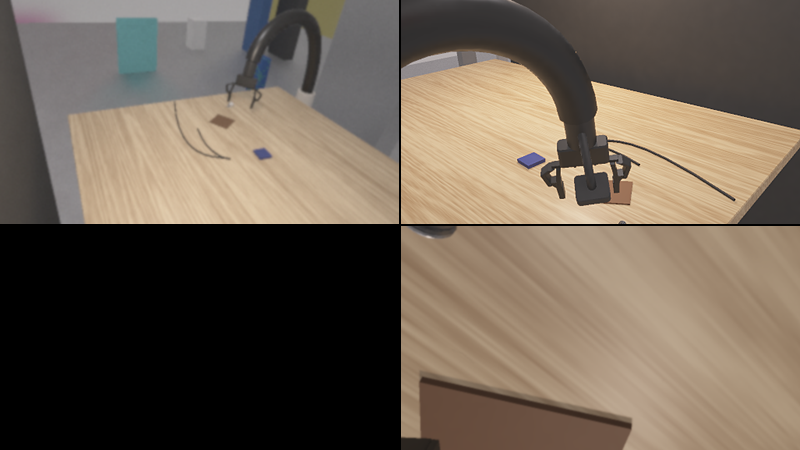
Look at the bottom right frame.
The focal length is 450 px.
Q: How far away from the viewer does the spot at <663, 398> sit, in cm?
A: 16.4 cm
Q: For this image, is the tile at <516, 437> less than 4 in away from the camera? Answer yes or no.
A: no
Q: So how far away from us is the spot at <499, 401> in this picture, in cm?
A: 16.8 cm
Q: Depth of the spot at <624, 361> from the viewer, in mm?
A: 154 mm
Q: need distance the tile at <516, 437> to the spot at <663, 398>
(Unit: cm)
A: 6.2 cm
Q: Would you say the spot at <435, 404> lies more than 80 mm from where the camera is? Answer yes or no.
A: yes
